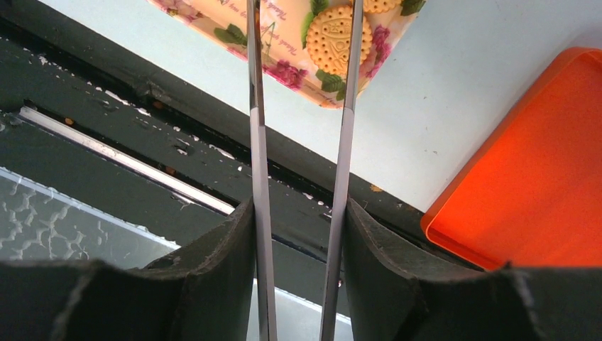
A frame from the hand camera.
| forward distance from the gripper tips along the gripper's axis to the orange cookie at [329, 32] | 14 cm |
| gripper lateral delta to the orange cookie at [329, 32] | right 2 cm |
